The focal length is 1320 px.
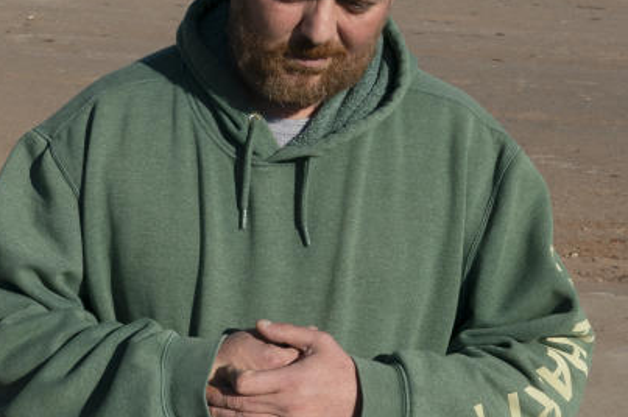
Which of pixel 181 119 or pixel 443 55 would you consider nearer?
pixel 181 119

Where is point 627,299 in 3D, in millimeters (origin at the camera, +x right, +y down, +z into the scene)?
(1255, 363, 5302)

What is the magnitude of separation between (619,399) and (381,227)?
278 centimetres

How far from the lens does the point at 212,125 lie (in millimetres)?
1871

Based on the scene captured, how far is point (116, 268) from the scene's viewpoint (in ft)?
6.20

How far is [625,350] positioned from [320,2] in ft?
10.8

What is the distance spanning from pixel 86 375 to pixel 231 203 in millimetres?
303

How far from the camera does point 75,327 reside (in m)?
1.80

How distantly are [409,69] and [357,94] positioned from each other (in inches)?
3.3

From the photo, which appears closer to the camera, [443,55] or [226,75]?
[226,75]

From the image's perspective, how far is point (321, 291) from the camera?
73.0 inches

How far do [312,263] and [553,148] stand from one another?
18.7ft

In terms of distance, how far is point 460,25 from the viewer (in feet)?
34.6

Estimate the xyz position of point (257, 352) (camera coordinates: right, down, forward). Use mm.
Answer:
(-71, 181, 1687)

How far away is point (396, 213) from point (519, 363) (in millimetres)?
270

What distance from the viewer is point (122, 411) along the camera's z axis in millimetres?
1728

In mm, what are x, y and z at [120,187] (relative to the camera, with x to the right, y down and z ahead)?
(-269, -30, 1843)

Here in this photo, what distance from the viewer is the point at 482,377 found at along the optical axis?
1825 millimetres

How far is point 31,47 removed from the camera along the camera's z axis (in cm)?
948

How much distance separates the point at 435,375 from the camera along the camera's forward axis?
1781 mm
